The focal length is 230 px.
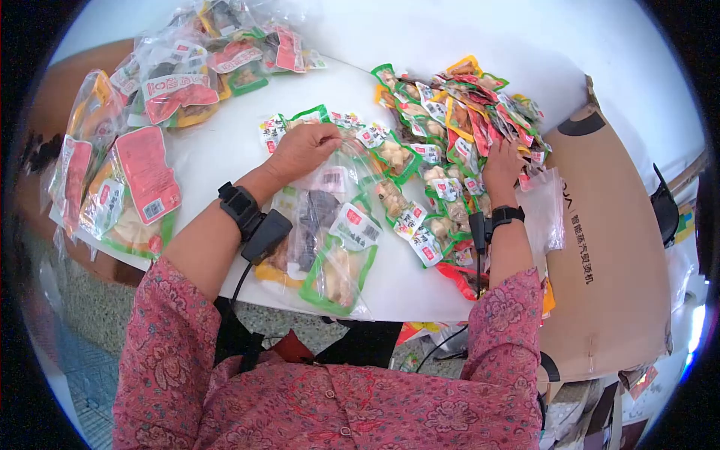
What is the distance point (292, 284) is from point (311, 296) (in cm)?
2.7

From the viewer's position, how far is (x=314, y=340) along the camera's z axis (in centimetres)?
95.0

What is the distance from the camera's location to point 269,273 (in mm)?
262

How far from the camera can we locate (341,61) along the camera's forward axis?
19.20 inches

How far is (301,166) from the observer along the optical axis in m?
0.277

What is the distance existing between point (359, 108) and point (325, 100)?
0.073 m

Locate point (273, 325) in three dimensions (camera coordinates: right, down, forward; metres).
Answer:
(-0.392, 0.440, 0.882)

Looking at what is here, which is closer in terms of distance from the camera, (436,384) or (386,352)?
(436,384)

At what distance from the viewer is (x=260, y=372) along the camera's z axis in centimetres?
26.7

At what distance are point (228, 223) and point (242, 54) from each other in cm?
35.8

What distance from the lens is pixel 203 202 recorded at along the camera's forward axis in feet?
0.794

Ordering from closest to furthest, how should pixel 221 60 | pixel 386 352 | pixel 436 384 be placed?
pixel 436 384 → pixel 221 60 → pixel 386 352

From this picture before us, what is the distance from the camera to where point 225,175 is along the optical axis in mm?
261

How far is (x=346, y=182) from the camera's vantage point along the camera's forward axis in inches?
13.01

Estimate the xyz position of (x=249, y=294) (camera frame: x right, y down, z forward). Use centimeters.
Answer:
(-13.8, 8.4, 24.6)

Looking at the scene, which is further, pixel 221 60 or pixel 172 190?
pixel 221 60

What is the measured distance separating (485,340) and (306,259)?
0.807 ft

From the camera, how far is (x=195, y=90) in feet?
0.806

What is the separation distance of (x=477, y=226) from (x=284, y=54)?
51.2 cm

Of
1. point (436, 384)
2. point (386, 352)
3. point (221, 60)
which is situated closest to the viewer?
point (436, 384)

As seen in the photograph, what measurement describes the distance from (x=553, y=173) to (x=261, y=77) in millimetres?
685

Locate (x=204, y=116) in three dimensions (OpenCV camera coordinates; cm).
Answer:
(-26.0, -17.8, 27.9)
